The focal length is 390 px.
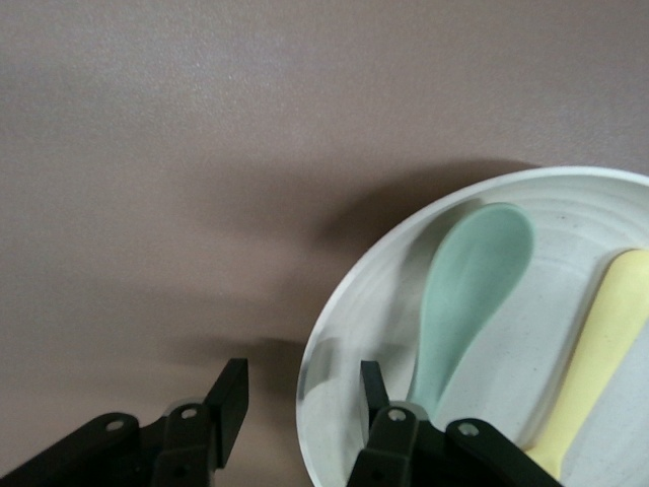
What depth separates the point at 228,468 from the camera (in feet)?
0.628

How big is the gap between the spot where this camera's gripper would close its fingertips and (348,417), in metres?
0.030

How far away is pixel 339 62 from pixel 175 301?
119mm

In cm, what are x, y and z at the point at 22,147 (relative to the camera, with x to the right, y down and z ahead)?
(-11.9, -3.9, 15.3)

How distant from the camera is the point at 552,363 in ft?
0.588

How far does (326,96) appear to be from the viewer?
0.153 metres

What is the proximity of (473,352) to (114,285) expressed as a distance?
16.1 centimetres

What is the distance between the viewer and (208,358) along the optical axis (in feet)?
0.581

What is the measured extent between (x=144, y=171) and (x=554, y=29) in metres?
0.170

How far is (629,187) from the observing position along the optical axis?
0.482 feet

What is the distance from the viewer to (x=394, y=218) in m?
0.166

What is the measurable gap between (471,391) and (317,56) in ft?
0.525

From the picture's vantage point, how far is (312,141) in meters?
0.157

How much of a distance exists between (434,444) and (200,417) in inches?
2.66

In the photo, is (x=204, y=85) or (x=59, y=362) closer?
(x=204, y=85)

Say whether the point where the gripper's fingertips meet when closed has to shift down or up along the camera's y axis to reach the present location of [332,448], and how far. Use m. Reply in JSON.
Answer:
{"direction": "down", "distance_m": 0.030}

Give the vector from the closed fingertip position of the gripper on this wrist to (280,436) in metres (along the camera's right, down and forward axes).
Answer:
(-0.012, 0.029, 0.024)

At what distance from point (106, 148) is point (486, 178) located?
0.154m

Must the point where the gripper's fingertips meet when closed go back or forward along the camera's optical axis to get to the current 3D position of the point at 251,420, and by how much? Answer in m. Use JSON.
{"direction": "forward", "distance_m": 0.021}

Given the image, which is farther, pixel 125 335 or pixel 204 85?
pixel 125 335

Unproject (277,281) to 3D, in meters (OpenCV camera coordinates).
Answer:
(-0.022, 0.015, 0.170)

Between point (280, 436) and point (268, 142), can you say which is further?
point (280, 436)

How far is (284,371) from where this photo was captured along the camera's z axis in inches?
7.11

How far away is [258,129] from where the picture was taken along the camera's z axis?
15.5cm

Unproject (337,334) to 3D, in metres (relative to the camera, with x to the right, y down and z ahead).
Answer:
(0.004, 0.035, 0.159)
